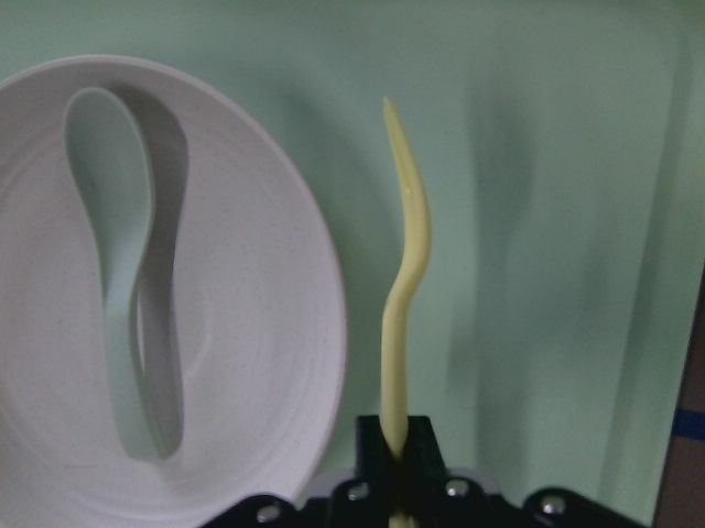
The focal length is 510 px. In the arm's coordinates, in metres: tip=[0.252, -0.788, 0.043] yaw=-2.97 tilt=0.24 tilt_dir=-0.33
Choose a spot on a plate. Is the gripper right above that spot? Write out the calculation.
Plate: at (243, 270)
Where the gripper would land: (407, 415)
Error right in the picture ≈ -0.062 m
Error up in the picture ≈ 0.057 m
Picture right, in the arm's axes = (cos(yaw), sin(yaw)) = (cos(-2.97), sin(-2.97)) = (-0.985, -0.171)
Picture up, in the arm's axes = (-sin(yaw), cos(yaw)) = (0.171, -0.985)
Move = error right × picture right + error up × picture up = -0.062 × (-0.985, -0.171) + 0.057 × (0.171, -0.985) = (0.071, -0.046) m
Goal = tip + move = (0.252, -0.788) + (0.071, -0.046) = (0.323, -0.834) m
Distance to move = √(0.071² + (-0.046)²) = 0.085 m
Lined up (within 0.02 m)? 0.085 ≥ 0.02, so no
